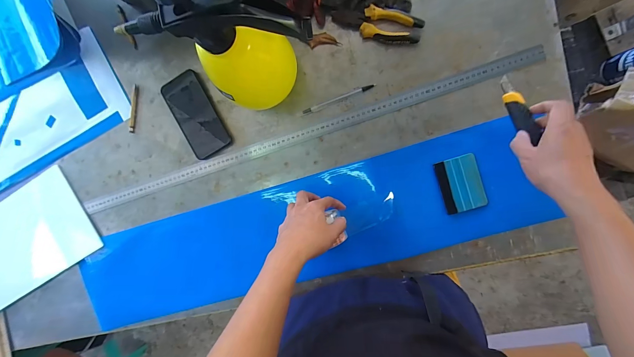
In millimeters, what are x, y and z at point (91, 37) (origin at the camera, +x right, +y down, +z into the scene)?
(-455, -285, 585)

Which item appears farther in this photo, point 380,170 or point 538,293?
point 538,293

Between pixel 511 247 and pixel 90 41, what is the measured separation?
0.907 metres

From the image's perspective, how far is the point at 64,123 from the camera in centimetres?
61.6

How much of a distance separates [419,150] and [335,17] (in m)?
0.284

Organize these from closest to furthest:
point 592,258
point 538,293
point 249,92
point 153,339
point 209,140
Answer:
point 592,258
point 249,92
point 209,140
point 538,293
point 153,339

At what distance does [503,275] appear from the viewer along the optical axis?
1.244m

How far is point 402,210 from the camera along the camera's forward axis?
0.548m

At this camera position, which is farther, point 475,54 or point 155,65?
point 155,65

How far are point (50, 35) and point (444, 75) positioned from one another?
73.0 centimetres

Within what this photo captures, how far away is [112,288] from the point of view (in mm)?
639

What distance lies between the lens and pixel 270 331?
1.097ft

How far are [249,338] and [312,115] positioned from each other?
38.2 centimetres

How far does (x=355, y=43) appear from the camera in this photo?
0.532 m

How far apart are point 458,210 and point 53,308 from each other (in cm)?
89.1

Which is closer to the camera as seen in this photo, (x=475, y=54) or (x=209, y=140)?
(x=475, y=54)

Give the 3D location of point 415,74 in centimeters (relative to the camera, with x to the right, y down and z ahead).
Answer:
(17.7, -18.6, 52.1)

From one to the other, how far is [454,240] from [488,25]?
38.1 cm

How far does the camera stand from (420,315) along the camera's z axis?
0.402 m

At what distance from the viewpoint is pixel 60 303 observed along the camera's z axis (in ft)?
2.123

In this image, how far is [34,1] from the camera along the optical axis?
0.526m

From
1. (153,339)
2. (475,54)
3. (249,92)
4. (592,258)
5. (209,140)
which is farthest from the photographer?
(153,339)

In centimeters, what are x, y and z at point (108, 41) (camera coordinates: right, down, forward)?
(-42.5, -27.8, 59.1)
